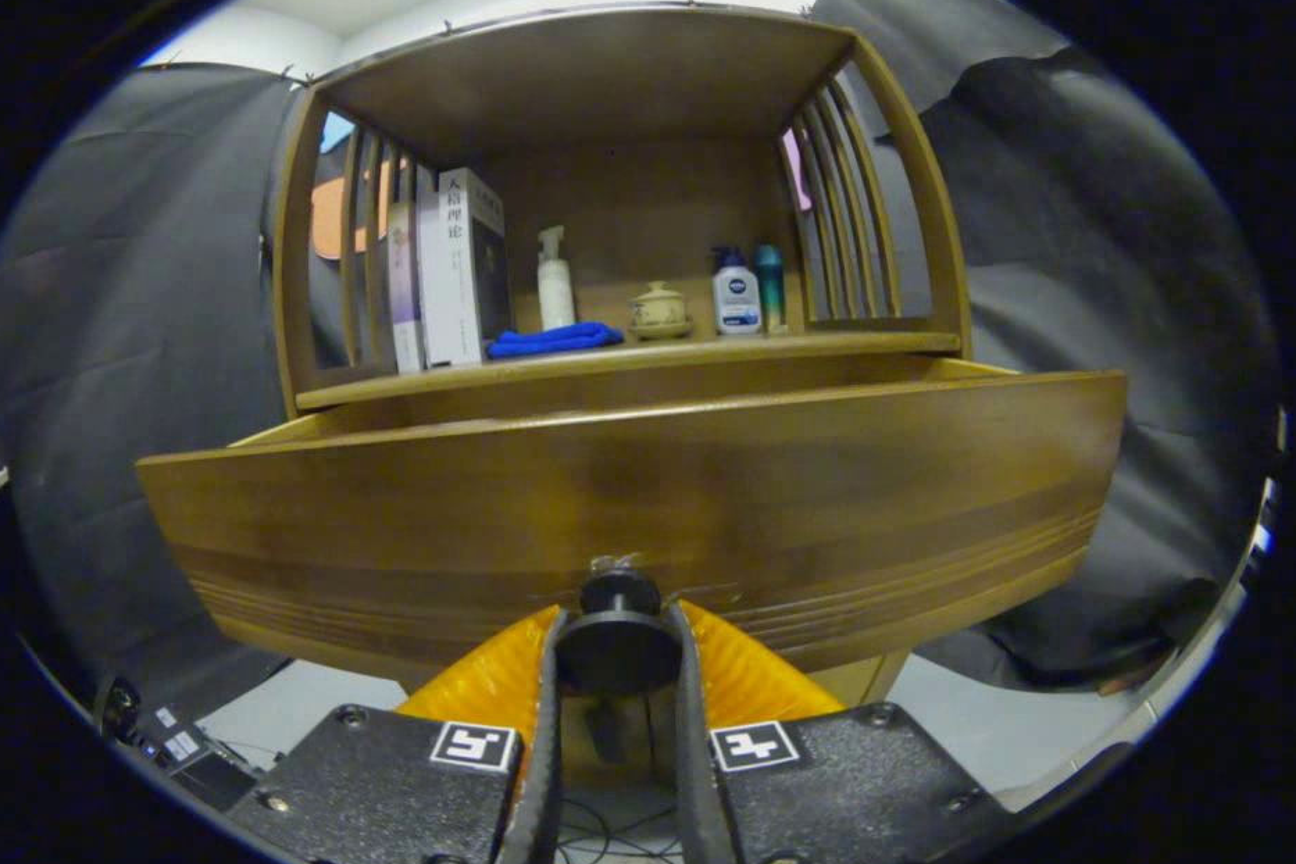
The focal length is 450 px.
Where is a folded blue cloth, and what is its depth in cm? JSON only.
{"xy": [554, 339], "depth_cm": 47.5}
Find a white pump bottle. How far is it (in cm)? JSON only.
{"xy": [554, 279], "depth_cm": 54.8}
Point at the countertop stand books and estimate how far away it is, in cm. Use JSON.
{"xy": [456, 272], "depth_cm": 43.4}
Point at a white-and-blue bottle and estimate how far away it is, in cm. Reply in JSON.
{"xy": [736, 295], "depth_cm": 56.2}
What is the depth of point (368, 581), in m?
0.13
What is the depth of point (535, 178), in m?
0.55
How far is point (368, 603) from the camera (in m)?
0.13
